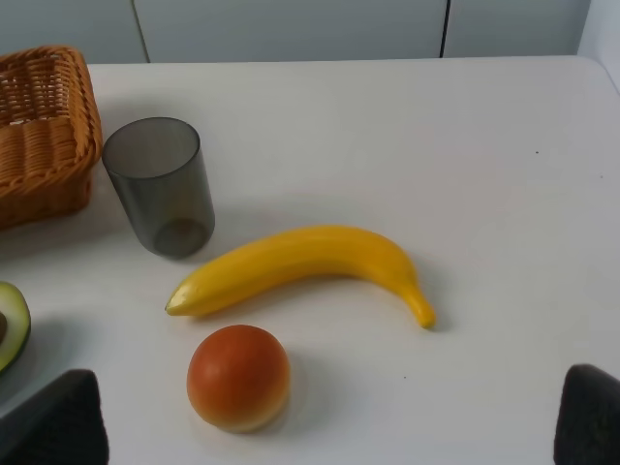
Give me the range from the camera to point <175, 335>. Use a full sentence.

As far as I can tell, point <175, 335> is 0.435m from the camera.

Estimate the true distance between point <15, 383> and the orange-red fruit located at <239, 375>. Use a full sentence.

The vector from point <15, 383> to the orange-red fruit located at <239, 375> has a length of 0.172m.

